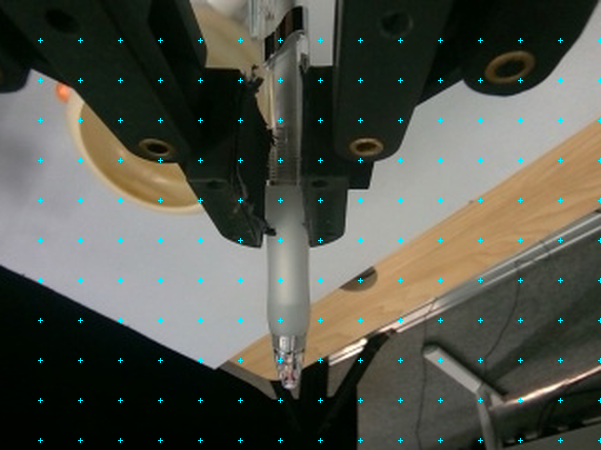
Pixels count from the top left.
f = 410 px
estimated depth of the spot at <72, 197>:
38.5 cm
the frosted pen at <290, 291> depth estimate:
9.4 cm
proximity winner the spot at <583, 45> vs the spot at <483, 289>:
The spot at <583, 45>
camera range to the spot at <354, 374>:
143.7 cm
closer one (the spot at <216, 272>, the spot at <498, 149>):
The spot at <498, 149>
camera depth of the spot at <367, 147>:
7.3 cm
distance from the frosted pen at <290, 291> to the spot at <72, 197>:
35.9 cm
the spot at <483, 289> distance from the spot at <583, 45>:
116.0 cm
